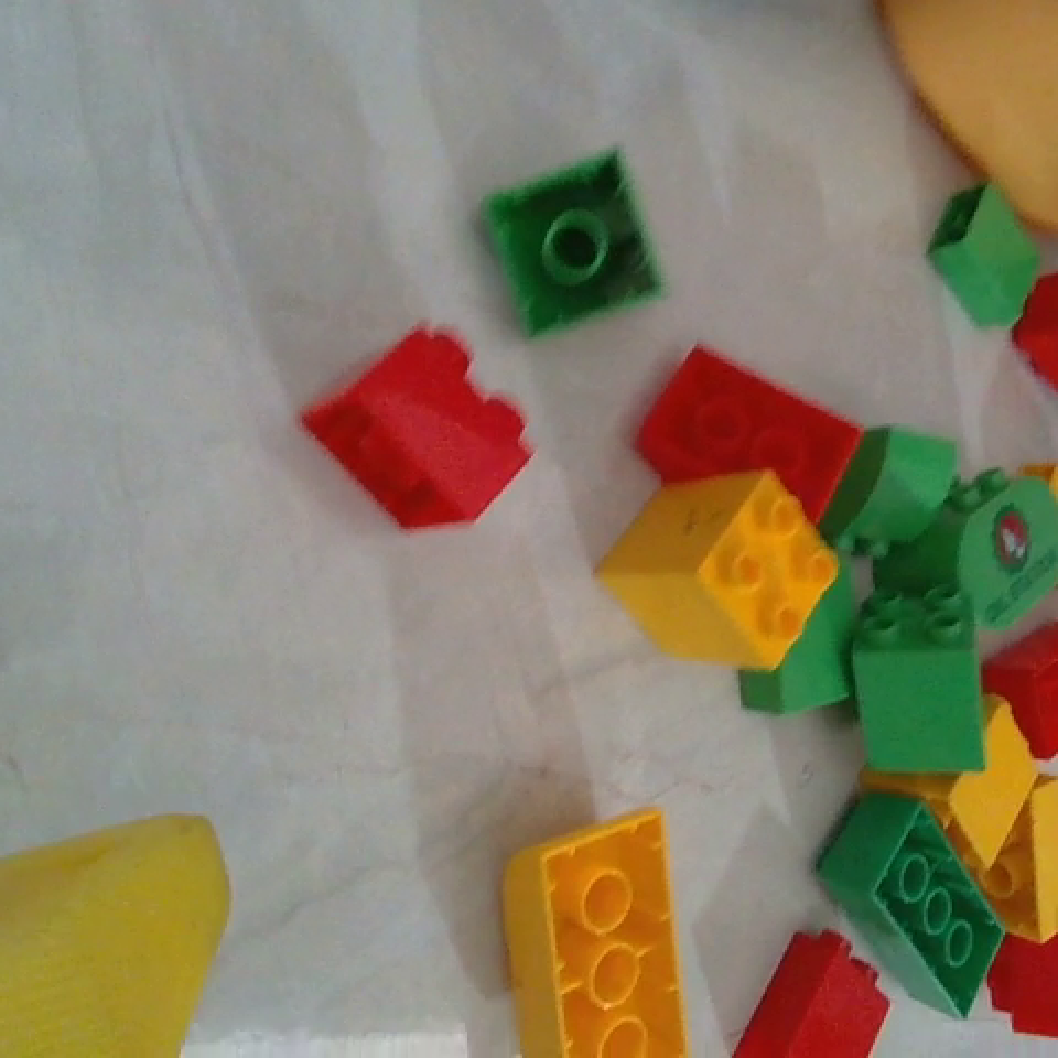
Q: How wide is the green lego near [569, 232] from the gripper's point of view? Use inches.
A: 1.2 in
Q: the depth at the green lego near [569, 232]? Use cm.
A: 18.7 cm
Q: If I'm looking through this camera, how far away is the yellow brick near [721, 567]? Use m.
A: 0.180 m
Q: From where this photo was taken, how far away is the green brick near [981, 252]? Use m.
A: 0.290 m
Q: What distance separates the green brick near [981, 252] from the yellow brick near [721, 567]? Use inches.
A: 7.0 in
